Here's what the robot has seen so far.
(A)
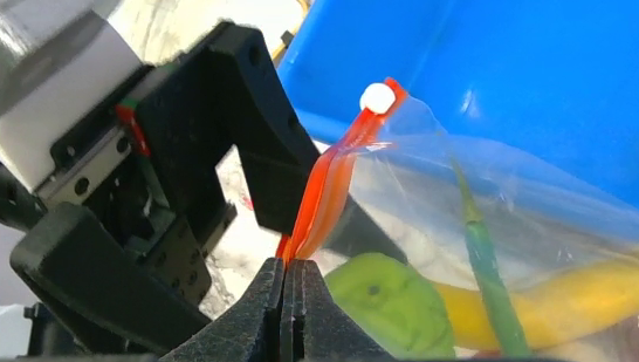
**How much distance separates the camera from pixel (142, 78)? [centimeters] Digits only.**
17.1

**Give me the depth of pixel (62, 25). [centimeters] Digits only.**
11.6

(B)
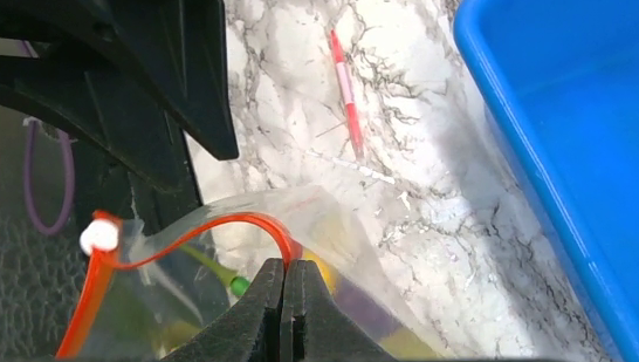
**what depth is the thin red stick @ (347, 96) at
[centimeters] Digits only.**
48.9

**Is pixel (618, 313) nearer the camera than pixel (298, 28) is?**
Yes

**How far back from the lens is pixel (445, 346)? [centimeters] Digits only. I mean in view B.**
39.3

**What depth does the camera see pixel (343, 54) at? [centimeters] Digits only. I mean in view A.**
43.2

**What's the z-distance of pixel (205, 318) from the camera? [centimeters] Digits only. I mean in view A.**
16.6

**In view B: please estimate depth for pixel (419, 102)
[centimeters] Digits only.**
48.1

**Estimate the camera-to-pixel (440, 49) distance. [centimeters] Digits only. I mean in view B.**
49.9

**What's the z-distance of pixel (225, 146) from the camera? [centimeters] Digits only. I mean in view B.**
23.8

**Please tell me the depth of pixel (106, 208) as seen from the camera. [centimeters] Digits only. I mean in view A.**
17.5

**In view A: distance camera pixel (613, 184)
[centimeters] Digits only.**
34.9

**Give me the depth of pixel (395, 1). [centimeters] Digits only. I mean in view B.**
53.1

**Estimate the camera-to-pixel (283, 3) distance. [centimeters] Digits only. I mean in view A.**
58.0

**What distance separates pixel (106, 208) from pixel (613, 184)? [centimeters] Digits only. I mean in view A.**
32.7

